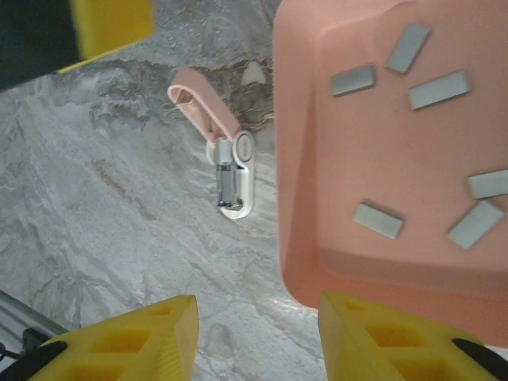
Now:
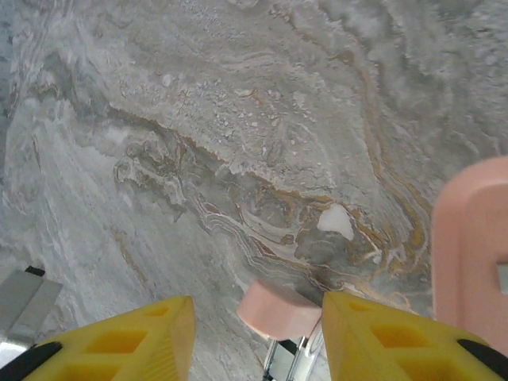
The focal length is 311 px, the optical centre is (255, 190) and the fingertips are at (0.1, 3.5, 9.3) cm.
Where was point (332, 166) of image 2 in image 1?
[245, 37]
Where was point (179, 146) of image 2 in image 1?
[139, 70]
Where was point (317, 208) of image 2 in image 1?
[239, 70]
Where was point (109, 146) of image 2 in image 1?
[83, 95]
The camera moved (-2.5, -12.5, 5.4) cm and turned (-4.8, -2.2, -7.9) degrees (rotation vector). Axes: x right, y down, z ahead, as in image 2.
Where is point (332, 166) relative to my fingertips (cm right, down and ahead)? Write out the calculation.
In image 1: (245, 37)
Lens distortion: small
With the camera's turn undone = (245, 37) rotated by (4.8, 2.2, 7.9) degrees = (281, 4)
Disparity in y = 4 − 166 = -162 px
Pixels from centre = 4 − 190 = -186 px
Depth = (focal length × move down − pixels from centre × move ahead) / disparity = (311 × (-12.5) − (-186) × 5.4) / (-162) = (-3887.5 − (-1004.4)) / (-162) = -2883.1 / (-162) = 17.8 cm
Right of the camera = (x − centre x) × depth / focal length = (332 − 255) × 17.8 / 311 = 4.4 cm
Down from the camera = (y − centre y) × depth / focal length = (166 − 190) × 17.8 / 311 = -1.4 cm
Offset = (right, down, depth) − fingertips = (4.4, -1.4, 17.8) − (0.1, 3.5, 9.3) = (4.3, -4.9, 8.5) cm
Between the fingers? no
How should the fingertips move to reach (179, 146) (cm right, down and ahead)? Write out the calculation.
In image 1: (139, 70)
Lens distortion: small
With the camera's turn undone = (139, 70) rotated by (4.8, 2.2, 7.9) degrees = (168, 26)
Disparity in y = 26 − 146 = -120 px
Pixels from centre = 26 − 190 = -164 px
Depth = (focal length × move down − pixels from centre × move ahead) / disparity = (311 × (-12.5) − (-164) × 5.4) / (-120) = (-3887.5 − (-885.6)) / (-120) = -3001.9 / (-120) = 25.0 cm
Right of the camera = (x − centre x) × depth / focal length = (179 − 255) × 25.0 / 311 = -6.1 cm
Down from the camera = (y − centre y) × depth / focal length = (146 − 190) × 25.0 / 311 = -3.5 cm
Offset = (right, down, depth) − fingertips = (-6.1, -3.5, 25.0) − (0.1, 3.5, 9.3) = (-6.2, -7.0, 15.7) cm
Between the fingers? no
